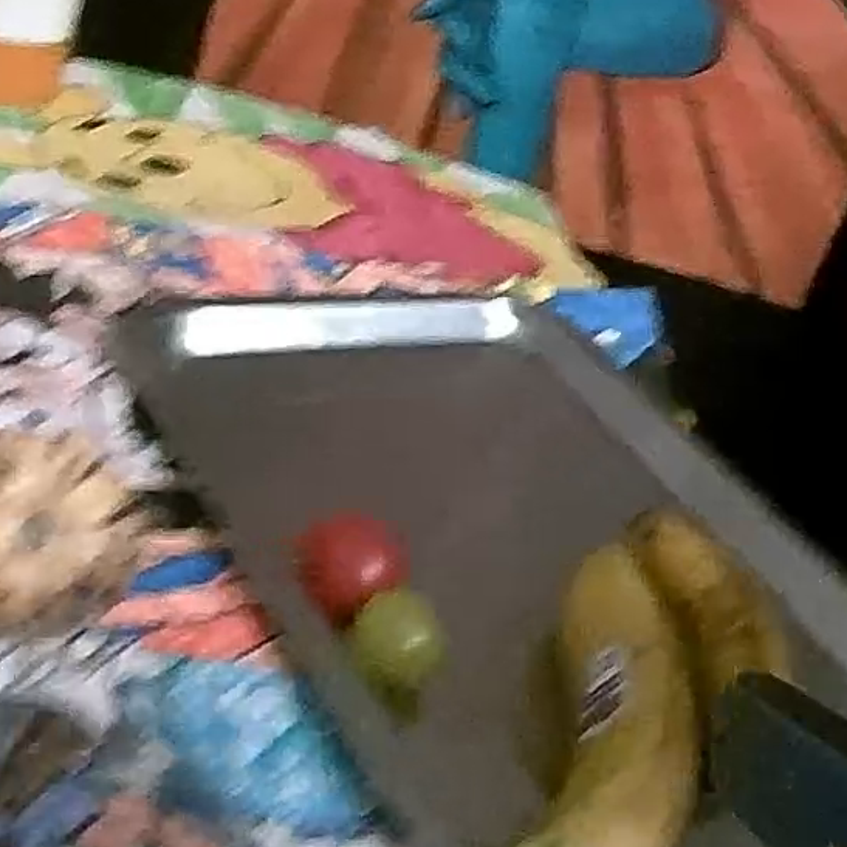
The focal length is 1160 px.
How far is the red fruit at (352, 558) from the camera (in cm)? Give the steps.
True span ≈ 2.9 cm
Edges: (305, 592), (391, 531)
Span in pixels = √((391 - 305)² + (592 - 531)²) = 105 px
Depth = focal length × true span / span in pixels = 1160 × 2.9 / 105 = 32.0 cm
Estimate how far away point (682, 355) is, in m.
1.049
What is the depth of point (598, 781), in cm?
24.6
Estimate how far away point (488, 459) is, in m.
0.415
